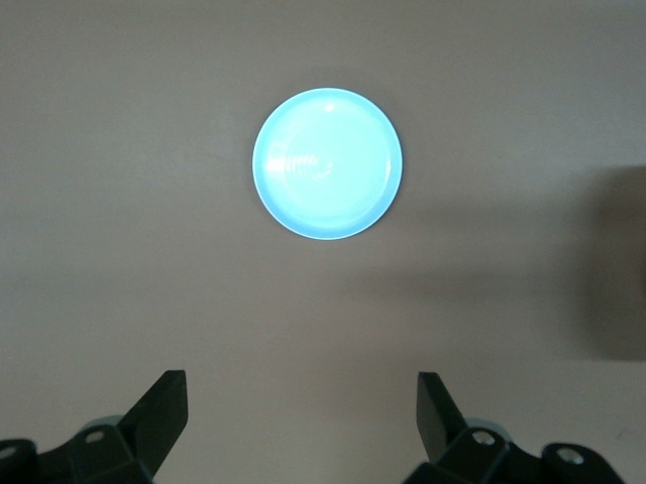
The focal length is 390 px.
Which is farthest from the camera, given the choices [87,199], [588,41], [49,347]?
[49,347]

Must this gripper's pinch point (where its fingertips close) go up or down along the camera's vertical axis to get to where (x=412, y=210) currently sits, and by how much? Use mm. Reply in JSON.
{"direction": "up", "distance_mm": 109}

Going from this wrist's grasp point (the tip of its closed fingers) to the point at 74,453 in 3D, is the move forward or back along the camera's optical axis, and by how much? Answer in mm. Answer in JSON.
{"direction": "back", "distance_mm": 66}

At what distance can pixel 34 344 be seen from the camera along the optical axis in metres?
0.567

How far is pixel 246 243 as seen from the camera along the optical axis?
52.5cm

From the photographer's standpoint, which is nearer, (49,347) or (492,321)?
(492,321)

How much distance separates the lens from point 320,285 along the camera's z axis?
20.82 inches

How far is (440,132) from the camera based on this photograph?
19.26 inches

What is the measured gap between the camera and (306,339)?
1.778ft

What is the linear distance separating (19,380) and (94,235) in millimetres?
258

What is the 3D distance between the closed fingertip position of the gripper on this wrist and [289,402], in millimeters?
428

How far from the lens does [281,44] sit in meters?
0.484

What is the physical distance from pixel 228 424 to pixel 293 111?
44.8 cm

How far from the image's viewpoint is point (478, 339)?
1.734 feet

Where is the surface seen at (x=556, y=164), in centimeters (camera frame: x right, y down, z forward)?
(28.9, -10.2, 48.7)

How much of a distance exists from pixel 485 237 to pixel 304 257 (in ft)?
0.779

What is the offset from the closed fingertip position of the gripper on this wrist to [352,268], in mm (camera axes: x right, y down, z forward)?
(46, -32, 359)

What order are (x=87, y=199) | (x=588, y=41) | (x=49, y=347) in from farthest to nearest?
(x=49, y=347) → (x=87, y=199) → (x=588, y=41)

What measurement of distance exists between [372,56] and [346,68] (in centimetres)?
3.5

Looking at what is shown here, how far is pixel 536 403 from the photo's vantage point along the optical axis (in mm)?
539

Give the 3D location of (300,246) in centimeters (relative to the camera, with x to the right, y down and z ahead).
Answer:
(-3.4, 0.0, 52.2)

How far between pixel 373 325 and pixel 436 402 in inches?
16.30

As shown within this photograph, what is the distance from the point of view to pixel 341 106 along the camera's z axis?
480 mm

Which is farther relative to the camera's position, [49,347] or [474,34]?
[49,347]

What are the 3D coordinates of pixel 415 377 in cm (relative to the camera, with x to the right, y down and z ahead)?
(12.4, 18.3, 54.2)

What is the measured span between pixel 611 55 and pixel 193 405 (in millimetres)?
714
